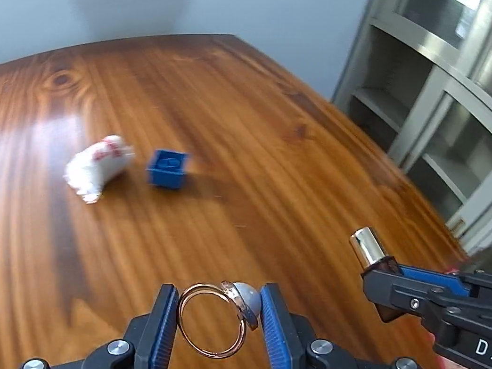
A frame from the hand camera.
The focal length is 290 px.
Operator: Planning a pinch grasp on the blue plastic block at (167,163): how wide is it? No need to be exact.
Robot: around 4 centimetres
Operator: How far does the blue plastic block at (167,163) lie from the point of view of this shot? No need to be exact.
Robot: around 28 centimetres
